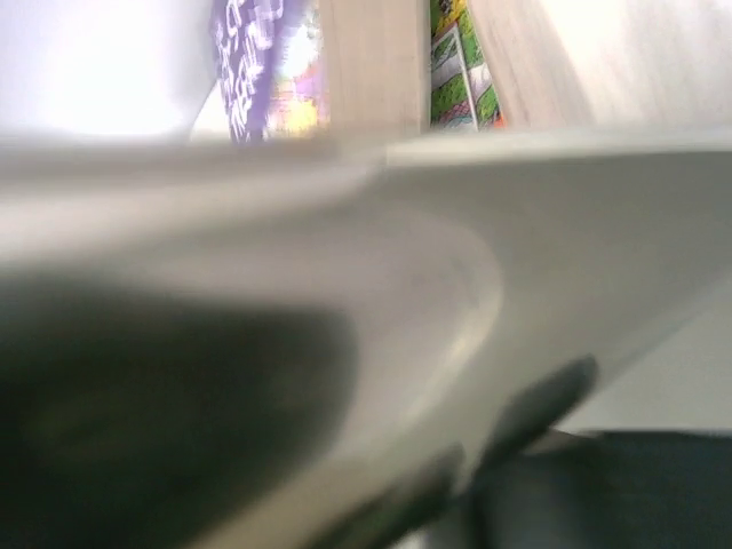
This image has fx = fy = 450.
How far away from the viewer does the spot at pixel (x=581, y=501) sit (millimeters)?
40 millimeters.
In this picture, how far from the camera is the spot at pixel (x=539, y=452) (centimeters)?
4.1 centimeters.
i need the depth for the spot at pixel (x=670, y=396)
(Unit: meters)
0.187 meters.
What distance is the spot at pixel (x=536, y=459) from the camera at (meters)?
0.042 meters.
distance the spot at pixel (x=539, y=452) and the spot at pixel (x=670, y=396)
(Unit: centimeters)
18.7 centimeters.
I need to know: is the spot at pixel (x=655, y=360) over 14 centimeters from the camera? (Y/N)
Y.
